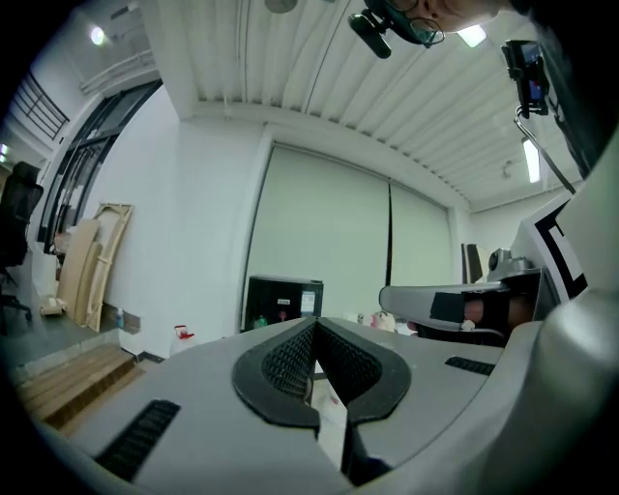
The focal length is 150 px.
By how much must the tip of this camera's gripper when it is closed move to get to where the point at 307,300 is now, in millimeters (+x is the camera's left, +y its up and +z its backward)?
(34, -237, -647)

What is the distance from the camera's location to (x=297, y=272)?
1.511m

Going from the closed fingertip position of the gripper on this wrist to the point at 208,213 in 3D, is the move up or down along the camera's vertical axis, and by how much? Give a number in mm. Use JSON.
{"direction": "up", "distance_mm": 360}

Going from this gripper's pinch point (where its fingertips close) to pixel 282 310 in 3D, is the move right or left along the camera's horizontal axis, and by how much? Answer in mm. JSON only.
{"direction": "left", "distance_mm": 161}

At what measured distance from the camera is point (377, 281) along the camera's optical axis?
1.794 metres

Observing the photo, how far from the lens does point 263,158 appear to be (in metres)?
1.413

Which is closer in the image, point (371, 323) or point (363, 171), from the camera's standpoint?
point (371, 323)

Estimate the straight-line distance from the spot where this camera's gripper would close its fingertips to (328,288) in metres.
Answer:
1.543

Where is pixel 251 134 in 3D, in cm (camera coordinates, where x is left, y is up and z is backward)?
(70.6, 131.4, -140.2)

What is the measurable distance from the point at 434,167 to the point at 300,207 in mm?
2538

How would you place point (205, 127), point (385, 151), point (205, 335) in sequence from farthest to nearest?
point (385, 151) > point (205, 127) > point (205, 335)

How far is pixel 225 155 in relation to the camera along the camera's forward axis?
128.4 cm

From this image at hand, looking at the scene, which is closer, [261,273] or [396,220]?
[261,273]

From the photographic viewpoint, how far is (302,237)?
1.578 meters

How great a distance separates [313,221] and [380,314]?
1.405 meters

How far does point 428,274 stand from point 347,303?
1684mm

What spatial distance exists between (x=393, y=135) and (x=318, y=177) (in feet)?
4.190

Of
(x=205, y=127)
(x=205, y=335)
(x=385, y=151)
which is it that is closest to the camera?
(x=205, y=335)

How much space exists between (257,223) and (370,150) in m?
1.778

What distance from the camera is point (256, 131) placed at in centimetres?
142.6

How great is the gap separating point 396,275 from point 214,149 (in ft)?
9.117

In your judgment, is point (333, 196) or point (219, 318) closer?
point (219, 318)

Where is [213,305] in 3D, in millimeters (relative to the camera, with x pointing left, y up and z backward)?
(861, -515, -1083)

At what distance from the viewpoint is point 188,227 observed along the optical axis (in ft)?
3.596

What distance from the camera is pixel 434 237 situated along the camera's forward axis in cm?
228.6

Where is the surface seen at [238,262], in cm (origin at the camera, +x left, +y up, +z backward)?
(64.6, -14.3, -120.0)

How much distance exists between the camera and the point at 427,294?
0.303ft
